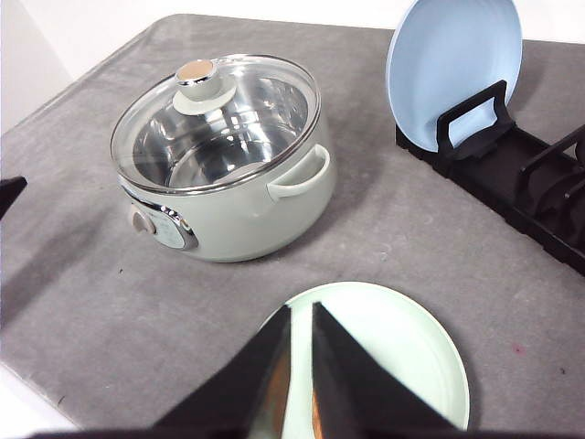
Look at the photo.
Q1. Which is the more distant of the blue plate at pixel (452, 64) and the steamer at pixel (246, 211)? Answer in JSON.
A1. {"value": "blue plate"}

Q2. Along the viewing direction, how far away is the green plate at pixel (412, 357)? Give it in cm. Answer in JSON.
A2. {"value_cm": 38.5}

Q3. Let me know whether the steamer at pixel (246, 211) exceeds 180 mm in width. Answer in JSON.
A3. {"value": true}

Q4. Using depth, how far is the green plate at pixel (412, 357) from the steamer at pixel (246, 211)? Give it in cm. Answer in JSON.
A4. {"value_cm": 20.9}

